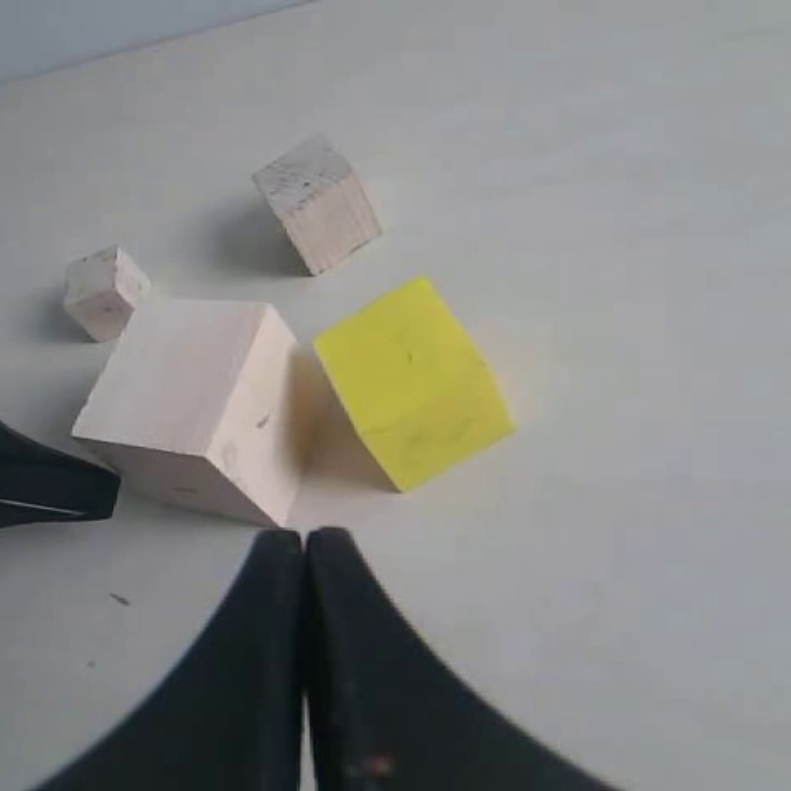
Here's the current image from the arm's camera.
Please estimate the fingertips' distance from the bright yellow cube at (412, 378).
roughly 22.9 cm

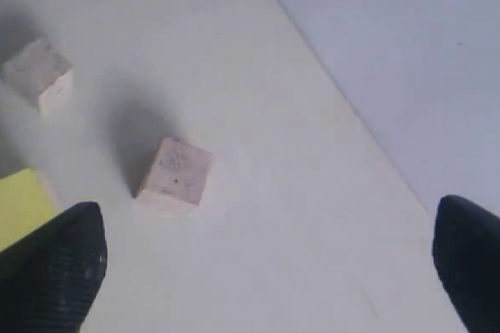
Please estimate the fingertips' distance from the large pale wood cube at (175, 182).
roughly 25.4 cm

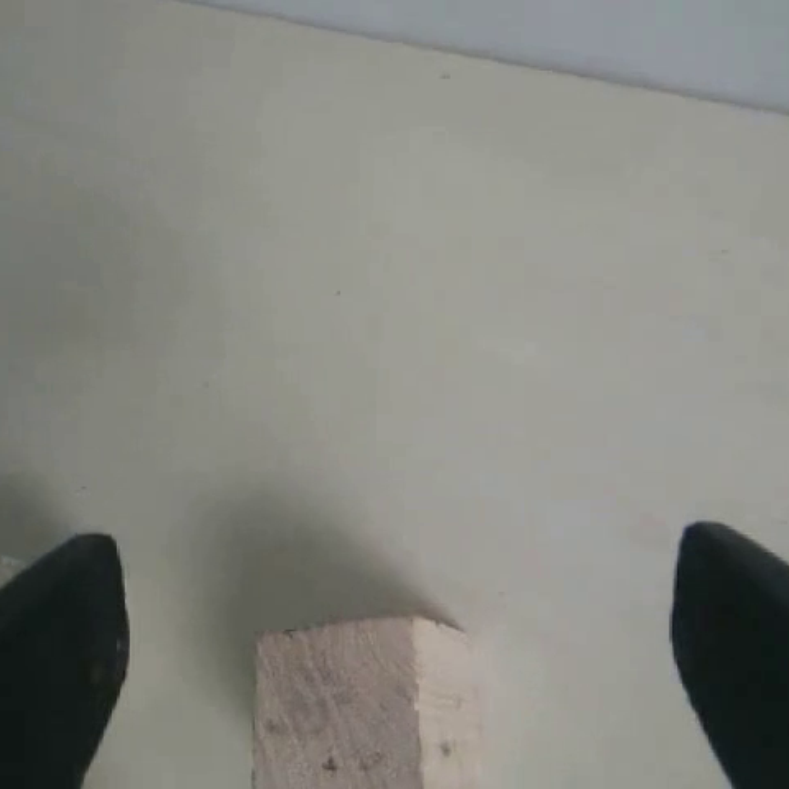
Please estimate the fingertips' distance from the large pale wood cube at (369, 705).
roughly 11.7 cm

